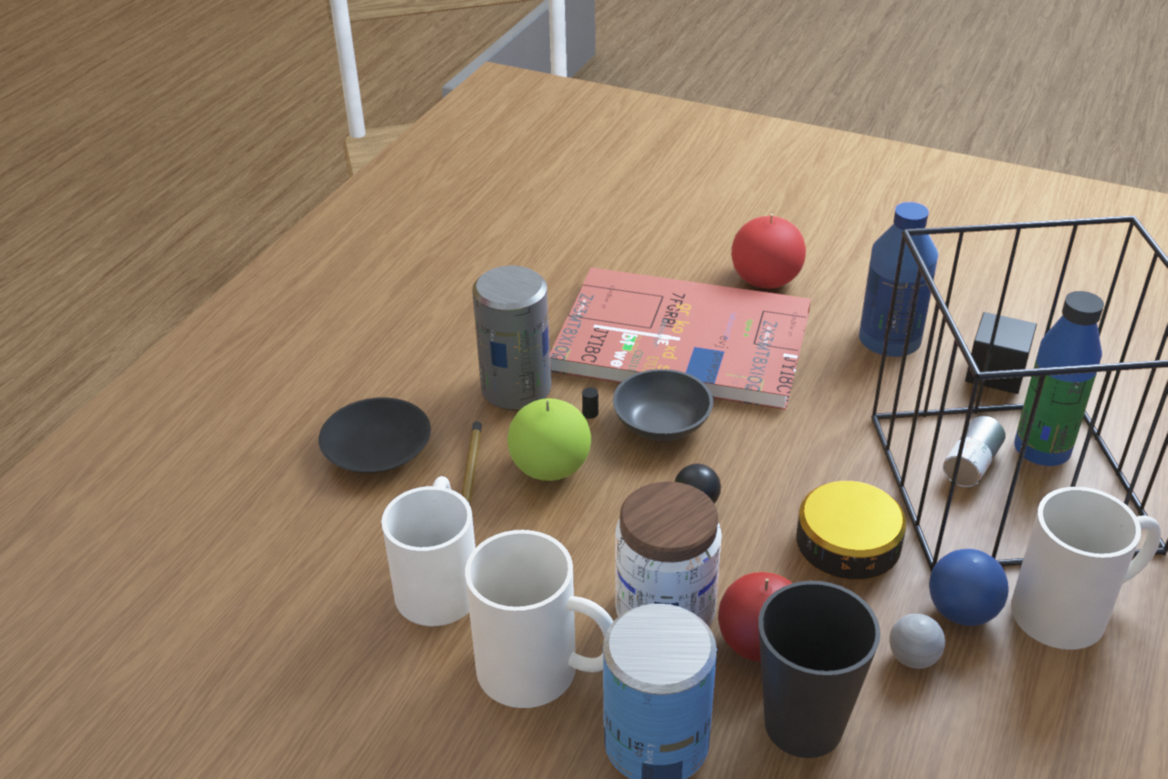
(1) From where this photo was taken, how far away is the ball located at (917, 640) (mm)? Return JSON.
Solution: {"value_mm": 922}
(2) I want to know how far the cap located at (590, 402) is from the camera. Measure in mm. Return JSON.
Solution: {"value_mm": 1158}
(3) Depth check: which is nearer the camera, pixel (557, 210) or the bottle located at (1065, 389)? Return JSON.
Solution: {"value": "bottle located at (1065, 389)"}
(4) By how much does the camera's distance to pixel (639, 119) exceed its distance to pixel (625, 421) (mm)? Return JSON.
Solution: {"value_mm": 488}
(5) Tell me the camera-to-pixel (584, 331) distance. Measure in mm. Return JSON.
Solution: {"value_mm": 1243}
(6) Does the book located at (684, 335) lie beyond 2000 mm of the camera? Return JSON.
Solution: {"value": false}
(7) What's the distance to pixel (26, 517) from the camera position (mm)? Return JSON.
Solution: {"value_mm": 1084}
